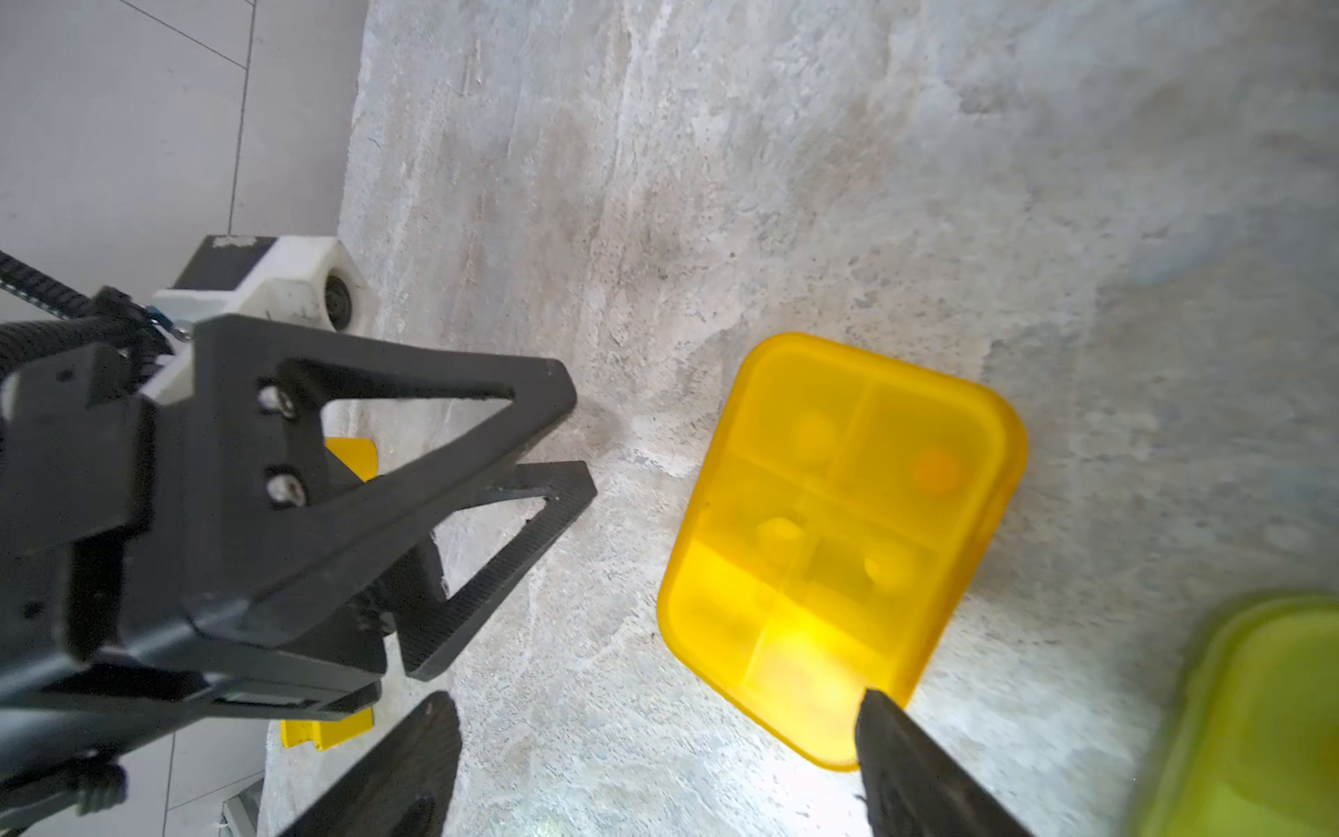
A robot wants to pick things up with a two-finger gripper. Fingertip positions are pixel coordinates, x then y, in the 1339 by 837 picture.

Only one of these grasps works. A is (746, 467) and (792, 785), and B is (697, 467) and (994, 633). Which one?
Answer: B

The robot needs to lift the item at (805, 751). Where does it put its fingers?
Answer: [[677, 509], [887, 764]]

